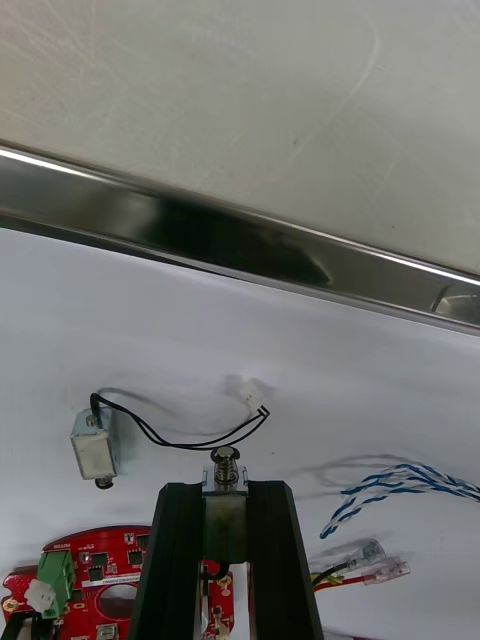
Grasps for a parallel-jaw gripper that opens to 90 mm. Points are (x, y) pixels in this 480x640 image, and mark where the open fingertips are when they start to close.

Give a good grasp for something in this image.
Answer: [[44, 444], [152, 434]]

